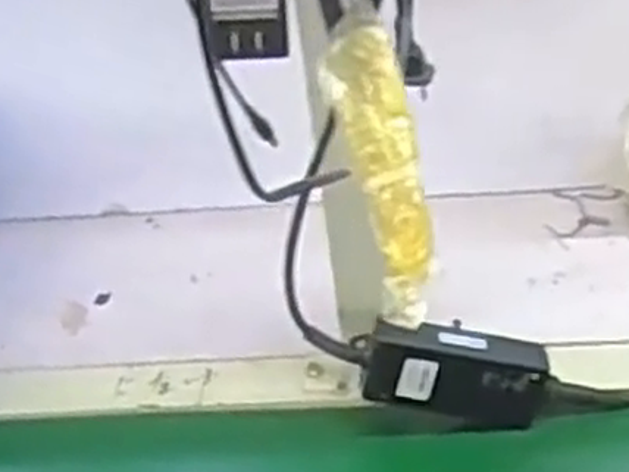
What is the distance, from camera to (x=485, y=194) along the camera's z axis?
0.98 meters

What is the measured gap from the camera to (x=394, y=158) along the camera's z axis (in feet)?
0.84

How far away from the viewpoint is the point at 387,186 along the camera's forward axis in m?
0.26

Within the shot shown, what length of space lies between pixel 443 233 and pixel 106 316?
0.29 metres

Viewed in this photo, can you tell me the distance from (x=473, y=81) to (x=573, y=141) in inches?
4.16

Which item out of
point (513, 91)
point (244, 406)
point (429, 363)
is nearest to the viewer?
point (429, 363)

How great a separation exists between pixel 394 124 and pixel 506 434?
0.50 m

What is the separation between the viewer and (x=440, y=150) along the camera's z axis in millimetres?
959

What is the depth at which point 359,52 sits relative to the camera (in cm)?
25.5

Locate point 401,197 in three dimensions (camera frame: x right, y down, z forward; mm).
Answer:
(21, -9, 257)

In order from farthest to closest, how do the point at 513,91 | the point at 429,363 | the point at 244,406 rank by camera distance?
the point at 513,91, the point at 244,406, the point at 429,363

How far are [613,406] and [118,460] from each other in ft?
1.19

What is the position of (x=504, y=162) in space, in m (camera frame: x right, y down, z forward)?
(0.170, -0.066, 0.970)

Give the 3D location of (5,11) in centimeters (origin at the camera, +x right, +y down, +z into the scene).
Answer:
(-50.5, -36.8, 183.4)

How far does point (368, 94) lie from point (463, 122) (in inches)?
28.41

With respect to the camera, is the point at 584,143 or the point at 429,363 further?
the point at 584,143

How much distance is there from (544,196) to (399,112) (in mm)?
727

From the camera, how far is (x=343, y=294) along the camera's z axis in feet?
2.33

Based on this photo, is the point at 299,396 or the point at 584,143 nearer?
the point at 299,396

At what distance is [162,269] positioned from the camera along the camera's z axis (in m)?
0.93

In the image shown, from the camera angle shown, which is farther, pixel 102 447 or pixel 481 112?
pixel 481 112

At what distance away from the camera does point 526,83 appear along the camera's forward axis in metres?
0.96

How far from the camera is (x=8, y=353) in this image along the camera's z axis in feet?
2.92
